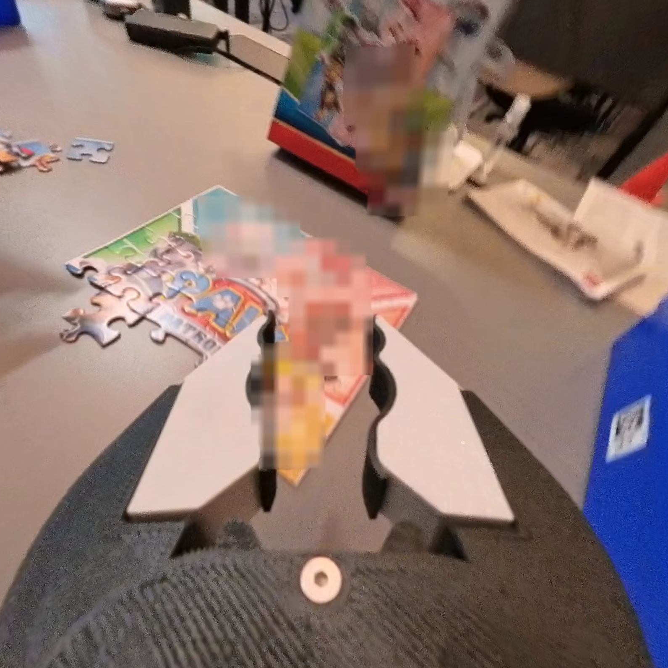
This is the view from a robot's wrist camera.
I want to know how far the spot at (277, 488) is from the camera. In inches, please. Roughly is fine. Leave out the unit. 7
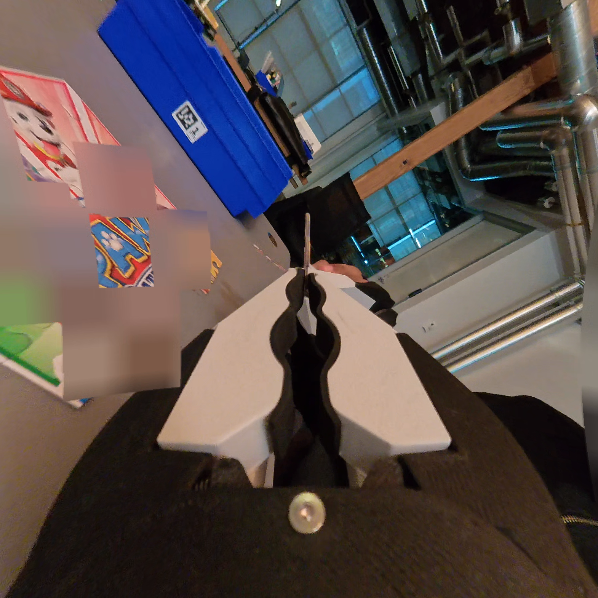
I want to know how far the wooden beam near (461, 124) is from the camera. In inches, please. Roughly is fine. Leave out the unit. 102
